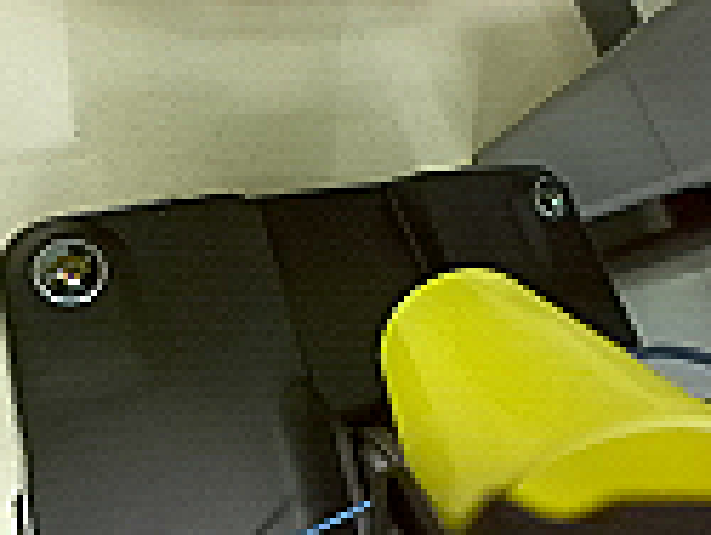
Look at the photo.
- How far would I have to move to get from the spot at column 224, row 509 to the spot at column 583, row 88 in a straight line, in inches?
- It comes to 29.3 in.
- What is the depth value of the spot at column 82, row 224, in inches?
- The spot at column 82, row 224 sits about 16.7 in away.
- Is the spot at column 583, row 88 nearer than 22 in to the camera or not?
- no
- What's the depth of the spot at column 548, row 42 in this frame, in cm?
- The depth is 119.6 cm.
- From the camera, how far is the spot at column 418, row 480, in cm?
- Its depth is about 13.2 cm.
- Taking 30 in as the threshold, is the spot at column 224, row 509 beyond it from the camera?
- no
